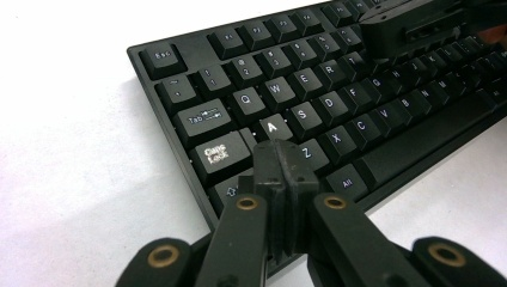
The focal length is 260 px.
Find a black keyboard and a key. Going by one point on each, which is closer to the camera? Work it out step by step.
Black keyboard: at (273, 75), depth ≈ 14.3 cm
Key: at (220, 157), depth ≈ 11.5 cm
Comparison: 11.5 < 14.3
Closer to the camera: key
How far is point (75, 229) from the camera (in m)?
0.109
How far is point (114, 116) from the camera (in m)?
0.135
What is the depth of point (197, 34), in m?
0.146
